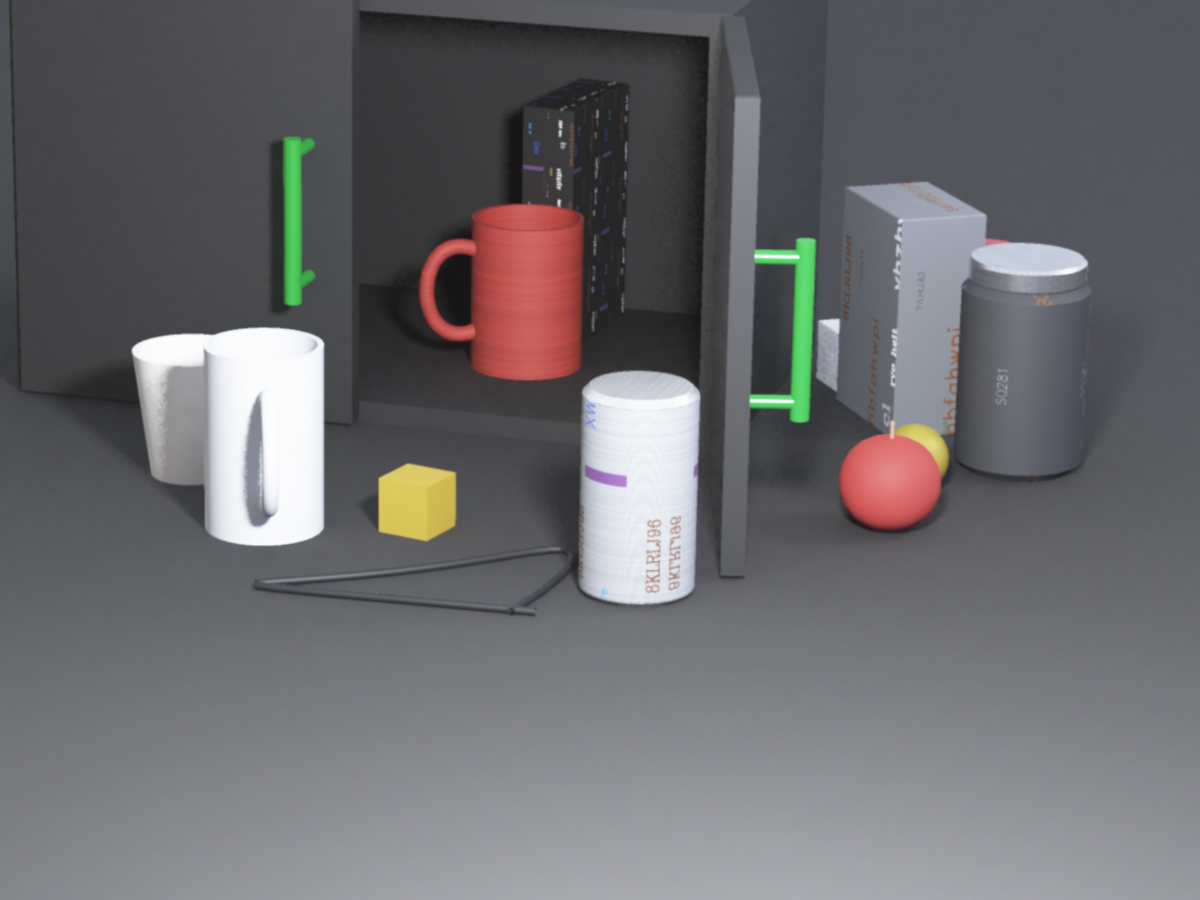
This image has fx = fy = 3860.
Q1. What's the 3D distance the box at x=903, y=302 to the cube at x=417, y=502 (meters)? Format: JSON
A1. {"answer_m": 0.38}

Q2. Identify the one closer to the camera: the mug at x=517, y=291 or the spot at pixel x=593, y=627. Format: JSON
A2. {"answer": "spot at pixel x=593, y=627"}

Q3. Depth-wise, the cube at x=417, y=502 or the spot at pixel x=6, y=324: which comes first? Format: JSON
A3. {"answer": "cube at x=417, y=502"}

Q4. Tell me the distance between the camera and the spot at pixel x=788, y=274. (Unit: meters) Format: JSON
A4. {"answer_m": 2.59}

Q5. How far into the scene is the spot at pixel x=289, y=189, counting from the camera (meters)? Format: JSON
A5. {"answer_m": 2.41}

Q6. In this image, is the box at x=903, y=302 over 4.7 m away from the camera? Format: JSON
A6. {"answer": false}

